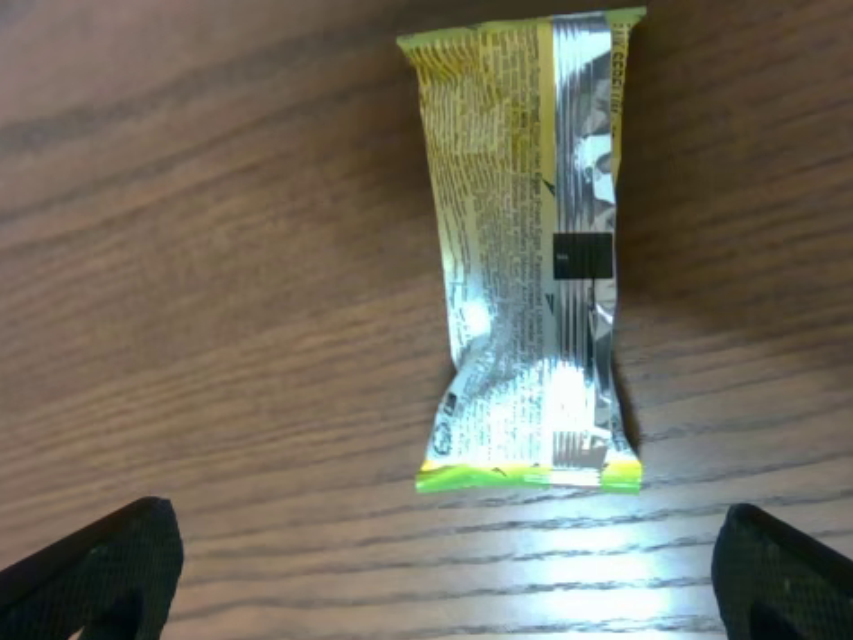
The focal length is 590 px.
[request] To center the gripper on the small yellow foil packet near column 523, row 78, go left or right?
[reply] Confirmed: right.
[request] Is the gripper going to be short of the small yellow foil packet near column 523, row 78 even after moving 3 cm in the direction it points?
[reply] Yep.
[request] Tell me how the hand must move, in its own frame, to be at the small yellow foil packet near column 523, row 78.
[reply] It's 1.9 cm right, 6.4 cm up and 6.8 cm forward in the gripper's frame.
